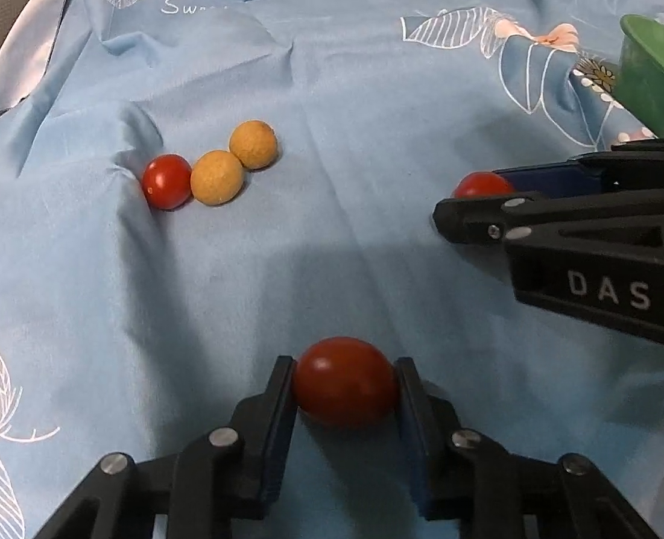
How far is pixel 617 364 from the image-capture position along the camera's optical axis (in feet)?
0.363

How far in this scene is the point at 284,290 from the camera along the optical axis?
0.149 metres

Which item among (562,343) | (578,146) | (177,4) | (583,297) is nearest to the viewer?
(583,297)

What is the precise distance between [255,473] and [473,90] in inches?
9.72

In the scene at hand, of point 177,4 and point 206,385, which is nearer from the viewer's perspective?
point 206,385

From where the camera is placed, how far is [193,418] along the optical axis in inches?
4.30

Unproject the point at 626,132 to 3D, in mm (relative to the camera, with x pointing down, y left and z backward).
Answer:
(-80, -168, -152)

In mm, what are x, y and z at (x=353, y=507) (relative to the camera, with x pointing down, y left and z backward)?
(77, -6, -102)

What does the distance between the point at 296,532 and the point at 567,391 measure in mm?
110

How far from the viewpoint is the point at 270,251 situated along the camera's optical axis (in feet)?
0.526

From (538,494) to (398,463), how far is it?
0.057 metres

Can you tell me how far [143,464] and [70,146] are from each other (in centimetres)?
21.3

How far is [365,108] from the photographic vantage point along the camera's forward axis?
209 mm

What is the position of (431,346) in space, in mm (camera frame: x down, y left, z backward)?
(29, -37, -132)

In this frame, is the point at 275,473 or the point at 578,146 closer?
the point at 275,473

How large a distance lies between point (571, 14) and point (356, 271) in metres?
0.493

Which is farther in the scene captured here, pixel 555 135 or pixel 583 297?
pixel 555 135

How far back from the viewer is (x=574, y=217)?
7.7 cm

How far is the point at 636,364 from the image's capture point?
0.104 meters

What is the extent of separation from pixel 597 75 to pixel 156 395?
0.389 m

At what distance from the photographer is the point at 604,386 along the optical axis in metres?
0.108

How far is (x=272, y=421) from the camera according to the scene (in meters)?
0.086

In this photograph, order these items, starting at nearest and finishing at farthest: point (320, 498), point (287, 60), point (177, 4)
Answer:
point (320, 498) → point (287, 60) → point (177, 4)
